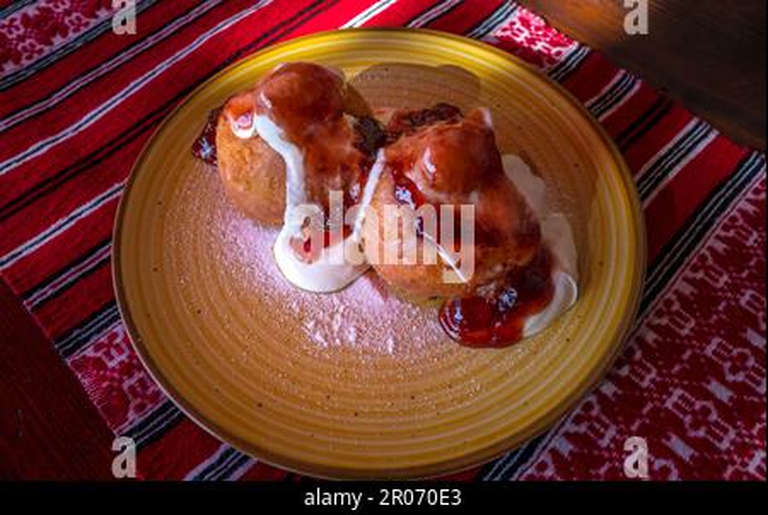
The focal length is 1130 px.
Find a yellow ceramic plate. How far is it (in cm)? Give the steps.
Position in the image: (371, 338)
Endpoints: (130, 333), (642, 231)
Apparent span = √((642 - 130)² + (333 - 231)²) = 522 px
Real span ≈ 27.1 cm
Depth = focal length · real span / apparent span = 1130 · 27.1 / 522 = 58.7 cm
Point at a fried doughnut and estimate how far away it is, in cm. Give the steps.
Position in the image: (454, 181)
Endpoints: (430, 109), (466, 294)
Apparent span = √((466 - 430)² + (294 - 109)²) = 188 px
Real span ≈ 9.3 cm
Depth = focal length · real span / apparent span = 1130 · 9.3 / 188 = 55.9 cm
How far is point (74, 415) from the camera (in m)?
0.569
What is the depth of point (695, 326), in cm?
60.2
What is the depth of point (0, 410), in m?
0.572
